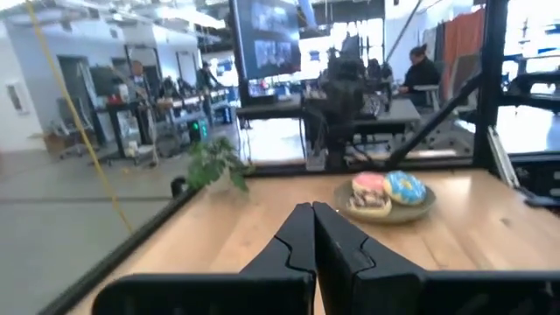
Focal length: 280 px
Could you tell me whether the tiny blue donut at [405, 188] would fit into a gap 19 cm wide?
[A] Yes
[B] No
[A] Yes

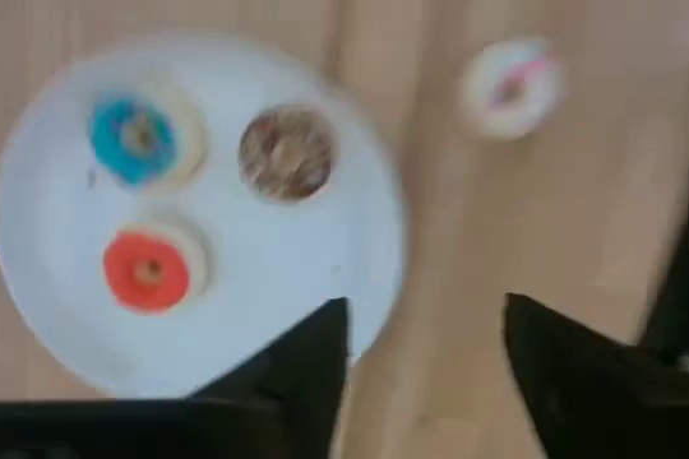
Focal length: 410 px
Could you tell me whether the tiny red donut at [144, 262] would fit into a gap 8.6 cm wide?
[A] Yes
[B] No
[A] Yes

